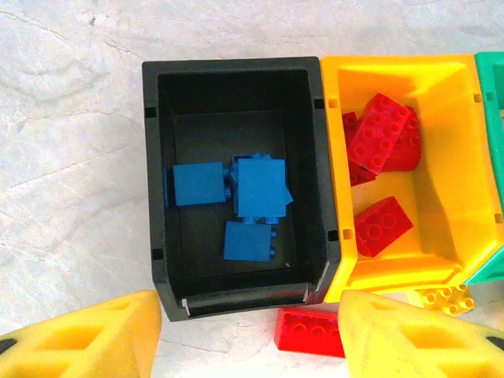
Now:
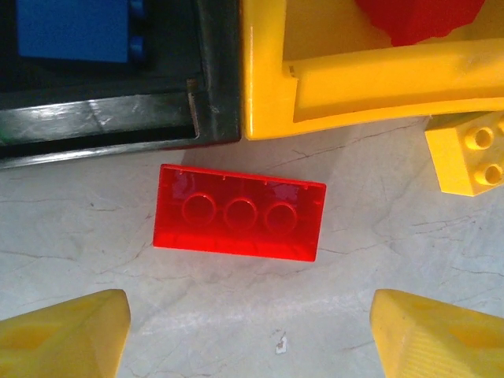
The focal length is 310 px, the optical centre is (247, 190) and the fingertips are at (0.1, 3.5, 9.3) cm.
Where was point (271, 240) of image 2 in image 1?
[331, 348]
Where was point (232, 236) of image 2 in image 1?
[313, 345]
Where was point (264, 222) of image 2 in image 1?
[328, 339]
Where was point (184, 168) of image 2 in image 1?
[294, 312]
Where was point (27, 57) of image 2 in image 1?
[225, 259]
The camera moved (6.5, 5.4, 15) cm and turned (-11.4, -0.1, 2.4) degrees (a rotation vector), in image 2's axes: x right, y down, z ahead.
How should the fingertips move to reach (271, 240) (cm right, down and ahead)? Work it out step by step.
Match in image 1: (331, 348)
Lens distortion: too large to triangulate
Depth by eye ≈ 12.1 cm
Right of the camera = (x - centre x) * depth / focal length = (271 - 247) * 12.1 / 310 = 0.9 cm
Down from the camera = (y - centre y) * depth / focal length = (240 - 190) * 12.1 / 310 = 2.0 cm
Offset = (right, down, depth) - fingertips = (0.9, 2.0, 12.1) - (0.1, 3.5, 9.3) = (0.8, -1.5, 2.8) cm
Between the fingers? no
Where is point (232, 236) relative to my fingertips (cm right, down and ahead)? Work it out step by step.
Match in image 1: (313, 345)
Lens distortion: small
Without the rotation = (313, 345) rotated by (11.4, 0.1, -2.4) degrees = (313, 271)
Parallax in x = 313 - 232 = 81 px
Pixels from centre = 313 - 247 = 66 px
Depth = (focal length * move right - pixels from centre * move ahead) / parallax = (310 * 6.5 - 66 * 15) / 81 = (2015 - 990) / 81 = 1025 / 81 = 12.7 cm
Right of the camera = (x - centre x) * depth / focal length = (232 - 247) * 12.7 / 310 = -0.6 cm
Down from the camera = (y - centre y) * depth / focal length = (236 - 190) * 12.7 / 310 = 1.9 cm
Offset = (right, down, depth) - fingertips = (-0.6, 1.9, 12.7) - (0.1, 3.5, 9.3) = (-0.7, -1.6, 3.4) cm
Between the fingers? no
